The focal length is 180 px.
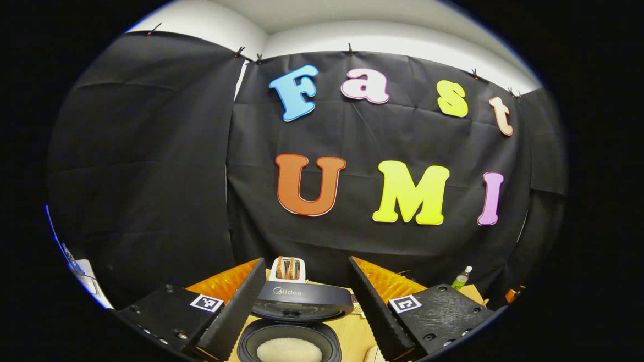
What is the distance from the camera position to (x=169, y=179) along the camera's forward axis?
49.6 cm

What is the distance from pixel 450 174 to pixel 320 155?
598 mm

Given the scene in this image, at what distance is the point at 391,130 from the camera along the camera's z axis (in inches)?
27.13

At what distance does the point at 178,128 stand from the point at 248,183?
443 mm

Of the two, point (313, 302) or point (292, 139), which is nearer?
point (313, 302)

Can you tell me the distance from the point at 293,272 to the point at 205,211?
1.618 ft

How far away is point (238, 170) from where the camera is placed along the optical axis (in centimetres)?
76.7

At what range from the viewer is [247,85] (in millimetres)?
779

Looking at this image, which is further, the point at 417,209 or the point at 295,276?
the point at 417,209

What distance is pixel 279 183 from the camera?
771 mm

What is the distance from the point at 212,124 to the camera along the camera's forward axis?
65.0cm

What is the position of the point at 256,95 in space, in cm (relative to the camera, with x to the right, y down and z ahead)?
(-34.2, -52.4, 78.6)

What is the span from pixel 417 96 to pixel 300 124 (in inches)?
23.11

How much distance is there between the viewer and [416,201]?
0.66m

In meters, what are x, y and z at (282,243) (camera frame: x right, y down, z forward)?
(-0.178, 0.325, 0.739)

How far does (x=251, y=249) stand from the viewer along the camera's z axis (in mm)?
776

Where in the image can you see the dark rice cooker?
[293,332]

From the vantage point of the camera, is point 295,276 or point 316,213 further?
point 316,213
